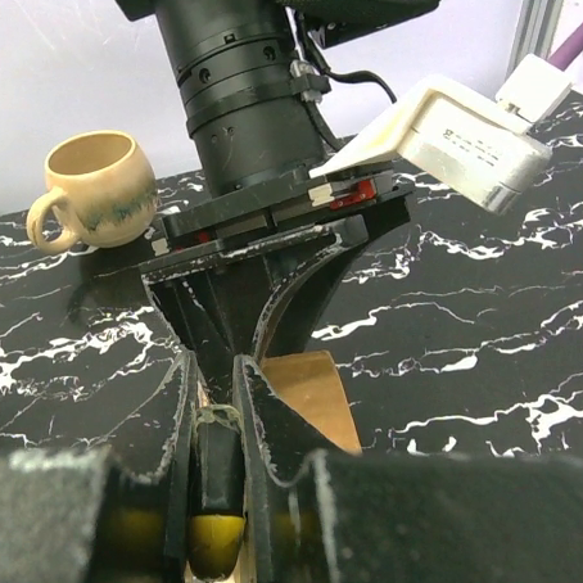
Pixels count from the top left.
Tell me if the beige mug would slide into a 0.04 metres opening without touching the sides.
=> no
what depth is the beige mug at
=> roughly 0.430 metres
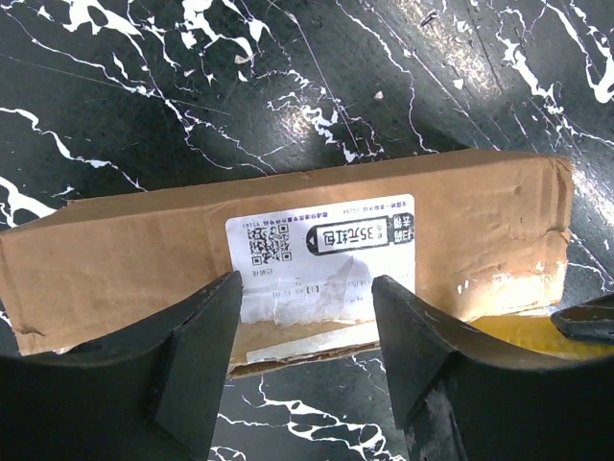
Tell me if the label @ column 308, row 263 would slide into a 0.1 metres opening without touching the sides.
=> yes
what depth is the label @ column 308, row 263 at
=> roughly 0.148 metres
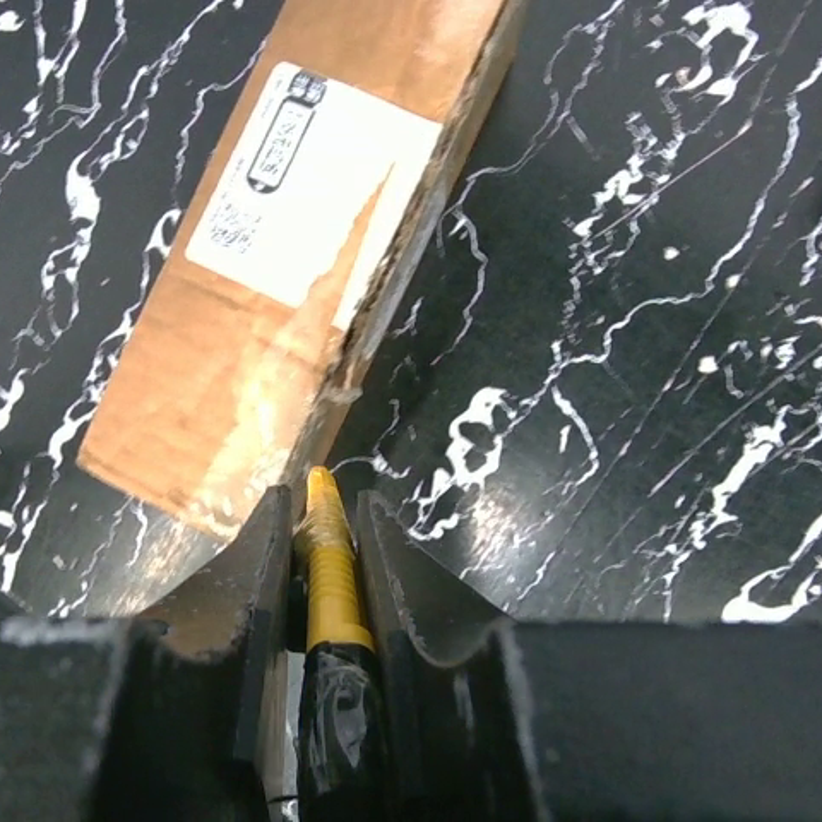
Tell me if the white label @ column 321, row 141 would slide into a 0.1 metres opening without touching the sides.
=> yes
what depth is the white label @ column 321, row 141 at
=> roughly 0.229 metres
